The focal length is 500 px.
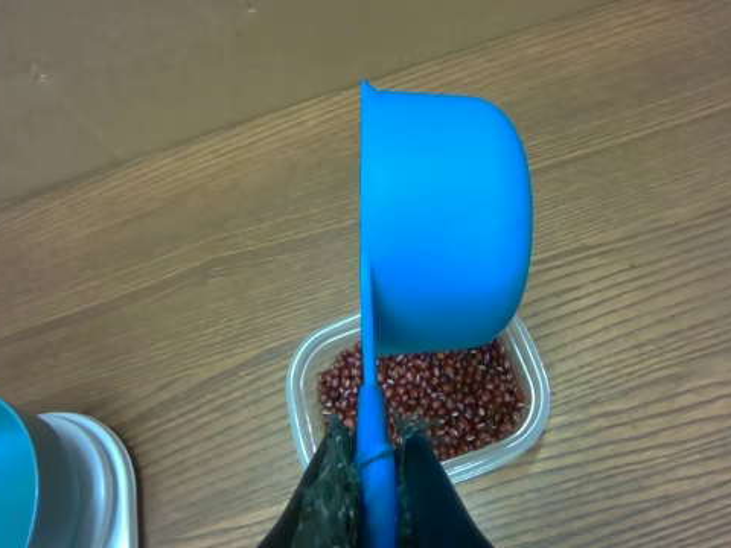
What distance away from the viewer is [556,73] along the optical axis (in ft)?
1.60

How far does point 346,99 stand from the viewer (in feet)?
1.72

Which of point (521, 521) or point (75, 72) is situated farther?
point (75, 72)

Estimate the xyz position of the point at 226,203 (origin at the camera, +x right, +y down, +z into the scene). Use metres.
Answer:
(-0.136, -0.070, 0.492)

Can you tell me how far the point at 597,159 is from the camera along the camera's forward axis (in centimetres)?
43.9

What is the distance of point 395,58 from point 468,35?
0.266 feet

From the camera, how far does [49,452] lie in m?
0.32

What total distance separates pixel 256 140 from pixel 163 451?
30.9 centimetres

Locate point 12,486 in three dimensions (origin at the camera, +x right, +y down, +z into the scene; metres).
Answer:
(-0.257, 0.155, 0.372)

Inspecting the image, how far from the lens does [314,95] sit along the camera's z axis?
1.735 ft

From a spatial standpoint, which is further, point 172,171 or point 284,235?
point 172,171

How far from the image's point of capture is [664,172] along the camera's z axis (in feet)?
1.38

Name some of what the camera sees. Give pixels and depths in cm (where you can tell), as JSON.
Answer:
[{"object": "small blue scoop", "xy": [439, 213]}, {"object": "red-brown beans", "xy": [439, 388], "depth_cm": 33.1}]

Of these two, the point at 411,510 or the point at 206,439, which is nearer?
the point at 411,510

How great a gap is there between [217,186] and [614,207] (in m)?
0.38

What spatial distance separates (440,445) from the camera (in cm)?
31.4

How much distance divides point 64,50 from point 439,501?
0.50 meters

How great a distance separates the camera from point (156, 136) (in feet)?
1.72
